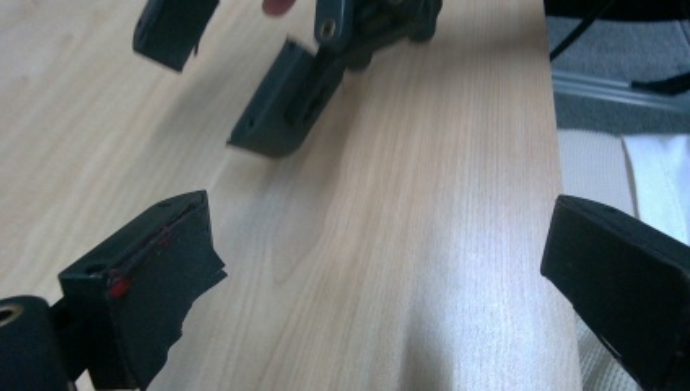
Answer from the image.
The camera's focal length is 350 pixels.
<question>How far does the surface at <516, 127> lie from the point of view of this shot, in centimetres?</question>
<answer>20.8 cm</answer>
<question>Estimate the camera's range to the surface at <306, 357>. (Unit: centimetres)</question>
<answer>14.3 cm</answer>
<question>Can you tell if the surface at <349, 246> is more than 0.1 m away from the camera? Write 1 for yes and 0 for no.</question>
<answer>1</answer>
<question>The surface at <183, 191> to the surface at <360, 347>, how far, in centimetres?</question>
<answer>12.2 cm</answer>
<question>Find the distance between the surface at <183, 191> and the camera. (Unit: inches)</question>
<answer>7.4 in</answer>
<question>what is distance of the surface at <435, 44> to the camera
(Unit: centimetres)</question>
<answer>25.2 cm</answer>
